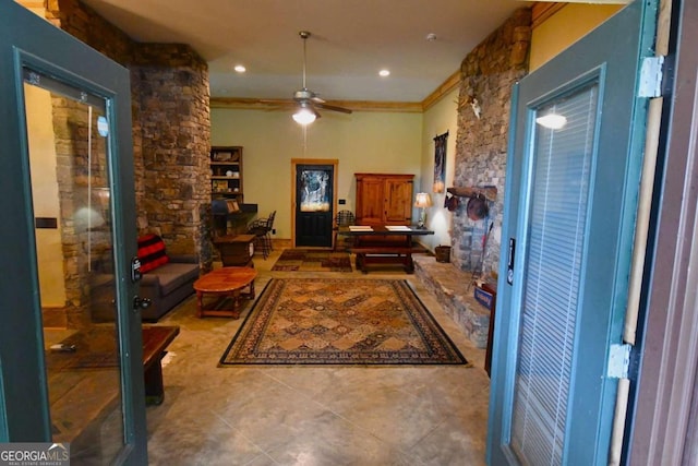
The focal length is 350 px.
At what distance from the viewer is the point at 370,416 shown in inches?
91.7

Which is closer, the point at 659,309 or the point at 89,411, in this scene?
the point at 659,309

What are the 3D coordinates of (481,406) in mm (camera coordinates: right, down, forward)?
(922, 1207, 2447)

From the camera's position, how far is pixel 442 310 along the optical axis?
14.2ft

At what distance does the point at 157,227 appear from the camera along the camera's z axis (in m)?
5.12

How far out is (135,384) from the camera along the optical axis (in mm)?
1646

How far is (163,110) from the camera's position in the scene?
16.2ft

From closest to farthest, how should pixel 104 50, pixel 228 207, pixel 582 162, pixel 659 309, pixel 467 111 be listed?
pixel 659 309 < pixel 582 162 < pixel 104 50 < pixel 467 111 < pixel 228 207

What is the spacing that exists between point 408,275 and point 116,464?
4.97 metres

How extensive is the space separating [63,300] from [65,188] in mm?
490

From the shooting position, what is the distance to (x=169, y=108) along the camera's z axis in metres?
4.94

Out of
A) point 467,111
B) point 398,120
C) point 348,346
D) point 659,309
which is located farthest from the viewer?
point 398,120

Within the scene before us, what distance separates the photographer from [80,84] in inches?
49.0

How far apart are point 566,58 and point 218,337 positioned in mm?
3467

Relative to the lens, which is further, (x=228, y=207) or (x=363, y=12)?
(x=228, y=207)

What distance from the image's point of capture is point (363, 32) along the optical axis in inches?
163

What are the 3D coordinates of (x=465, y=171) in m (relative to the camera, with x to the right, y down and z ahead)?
(1.63, -0.85, 4.92)

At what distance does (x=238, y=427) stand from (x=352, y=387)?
855 millimetres

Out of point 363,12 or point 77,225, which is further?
point 363,12

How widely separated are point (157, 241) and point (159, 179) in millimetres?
947

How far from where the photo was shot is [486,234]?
4.30 metres

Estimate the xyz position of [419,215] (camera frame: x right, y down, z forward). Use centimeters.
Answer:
(165, -41, 825)

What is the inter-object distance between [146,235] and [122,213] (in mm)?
3718
